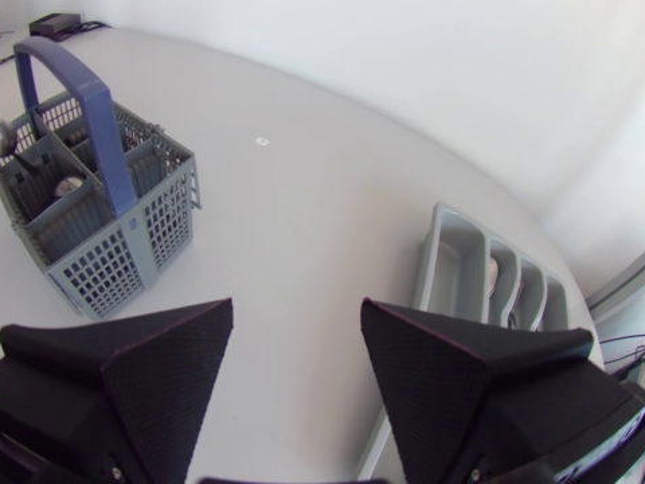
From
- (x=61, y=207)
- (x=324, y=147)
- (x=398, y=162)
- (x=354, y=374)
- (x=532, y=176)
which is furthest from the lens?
(x=532, y=176)

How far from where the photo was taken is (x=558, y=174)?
0.548 meters

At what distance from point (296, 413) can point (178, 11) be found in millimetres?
876

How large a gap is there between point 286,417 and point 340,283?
0.516ft

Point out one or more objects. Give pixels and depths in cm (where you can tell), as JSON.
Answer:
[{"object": "organizer", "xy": [437, 269]}, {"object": "basket", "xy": [105, 256], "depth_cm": 17.9}]

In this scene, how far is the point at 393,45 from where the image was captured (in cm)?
50.5

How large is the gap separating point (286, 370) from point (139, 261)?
0.164 metres

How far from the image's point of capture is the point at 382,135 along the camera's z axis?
55.7 cm

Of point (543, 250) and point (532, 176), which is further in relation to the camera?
point (532, 176)

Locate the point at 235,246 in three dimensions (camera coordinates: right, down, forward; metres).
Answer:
(-0.094, 0.006, 0.325)

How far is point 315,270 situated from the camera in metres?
0.338

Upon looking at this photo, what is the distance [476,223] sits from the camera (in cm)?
38.0

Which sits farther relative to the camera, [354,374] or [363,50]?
[363,50]

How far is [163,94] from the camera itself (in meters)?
0.449

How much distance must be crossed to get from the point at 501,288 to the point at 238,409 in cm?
36.1

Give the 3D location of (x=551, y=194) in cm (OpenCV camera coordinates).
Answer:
(56.5, -10.7, 58.8)

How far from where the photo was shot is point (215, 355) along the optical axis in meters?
0.097

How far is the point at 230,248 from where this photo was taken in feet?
1.055
